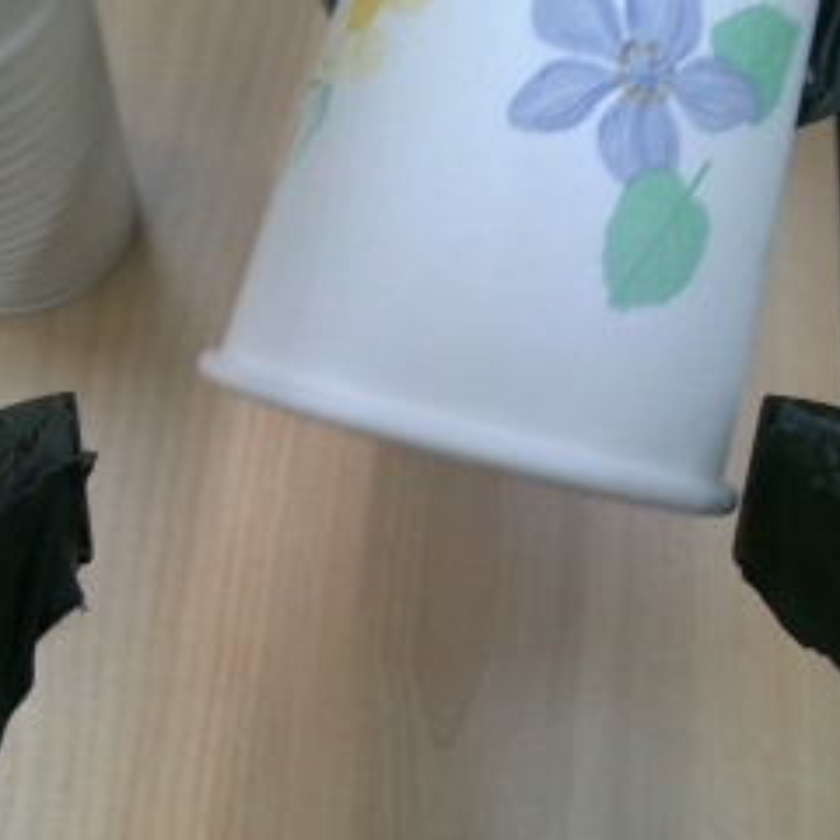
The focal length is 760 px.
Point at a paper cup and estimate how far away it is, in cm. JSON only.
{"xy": [498, 309], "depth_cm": 7.8}
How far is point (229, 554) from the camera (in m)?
0.209
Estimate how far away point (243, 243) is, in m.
0.232
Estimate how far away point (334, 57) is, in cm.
8.9
